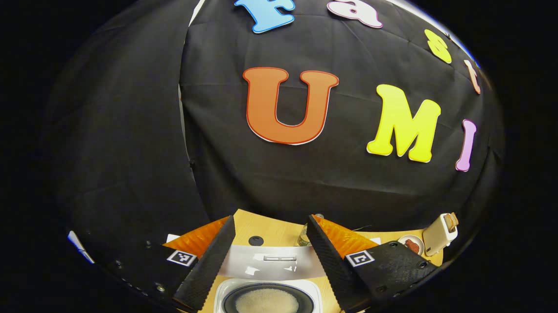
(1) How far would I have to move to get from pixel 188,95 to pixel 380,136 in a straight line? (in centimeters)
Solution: ~69.0 cm.
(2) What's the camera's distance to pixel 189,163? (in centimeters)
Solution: ~54.7 cm.
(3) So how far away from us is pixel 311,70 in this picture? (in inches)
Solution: ~15.8 in.
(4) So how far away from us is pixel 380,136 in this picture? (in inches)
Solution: ~17.3 in.
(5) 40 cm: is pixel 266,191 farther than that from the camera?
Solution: Yes.
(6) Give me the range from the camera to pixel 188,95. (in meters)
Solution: ~0.455 m.
